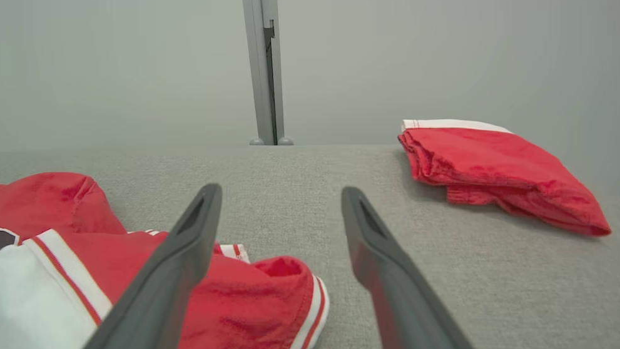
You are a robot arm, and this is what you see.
<question>Say which is nearer to the lens: the point at (322, 131) or the point at (366, 27).</question>
<answer>point at (366, 27)</answer>
<question>Find the distance between the point at (62, 241) and the camera. Answer in millimetres.</question>
<answer>179</answer>
<question>Compute the depth of the point at (78, 35) in camera coordinates. Answer in millimetres.</question>
<answer>612</answer>
<question>Estimate the real-world distance between the point at (78, 35) and the point at (373, 17). Answer in millimetres.</question>
<answer>620</answer>
<question>Would the point at (134, 24) be more than 1100 mm from the camera in this shot? Answer yes or no.</question>
<answer>No.</answer>
<question>Along the viewing direction, how far away is the point at (107, 37), in millimetres?</question>
<answer>613</answer>
<question>Give me the direct distance from the point at (134, 24) to the point at (62, 241). Answer in millimetres.</question>
<answer>585</answer>
